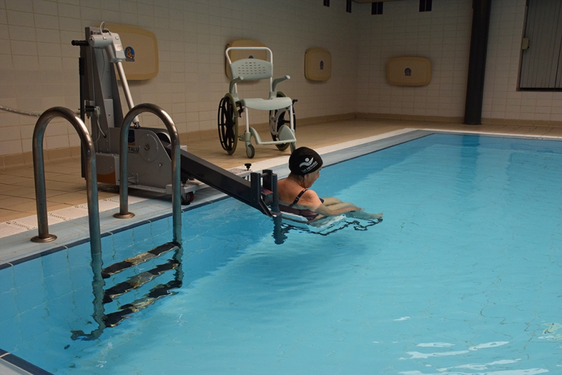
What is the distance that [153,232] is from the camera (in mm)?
2873

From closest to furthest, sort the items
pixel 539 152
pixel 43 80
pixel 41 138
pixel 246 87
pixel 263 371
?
pixel 263 371 < pixel 41 138 < pixel 43 80 < pixel 539 152 < pixel 246 87

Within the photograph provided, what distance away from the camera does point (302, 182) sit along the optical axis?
302 centimetres

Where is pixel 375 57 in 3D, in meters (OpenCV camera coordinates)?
(2.08, -2.87, 11.10)

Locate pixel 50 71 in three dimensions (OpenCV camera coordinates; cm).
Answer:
(-230, -116, 503)

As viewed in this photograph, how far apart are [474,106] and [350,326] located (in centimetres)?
879

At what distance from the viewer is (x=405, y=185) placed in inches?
171

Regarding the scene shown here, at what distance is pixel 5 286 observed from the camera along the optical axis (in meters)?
2.11

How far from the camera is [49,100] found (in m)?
5.05

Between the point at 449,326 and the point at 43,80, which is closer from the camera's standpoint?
the point at 449,326

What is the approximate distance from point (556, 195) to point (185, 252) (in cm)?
300

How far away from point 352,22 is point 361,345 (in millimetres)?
10107

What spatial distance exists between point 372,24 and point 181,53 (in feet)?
19.1

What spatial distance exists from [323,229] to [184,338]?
4.36 ft

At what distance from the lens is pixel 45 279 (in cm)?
221

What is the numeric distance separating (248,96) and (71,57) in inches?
121

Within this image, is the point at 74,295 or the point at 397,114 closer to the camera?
the point at 74,295

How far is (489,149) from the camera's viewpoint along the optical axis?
643 centimetres

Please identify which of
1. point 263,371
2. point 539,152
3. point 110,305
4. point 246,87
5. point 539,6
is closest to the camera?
point 263,371

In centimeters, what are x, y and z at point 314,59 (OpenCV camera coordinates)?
(62, -239, 940)

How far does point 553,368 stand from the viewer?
163 centimetres

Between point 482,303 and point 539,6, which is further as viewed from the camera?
point 539,6

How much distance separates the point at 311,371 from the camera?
1623 millimetres
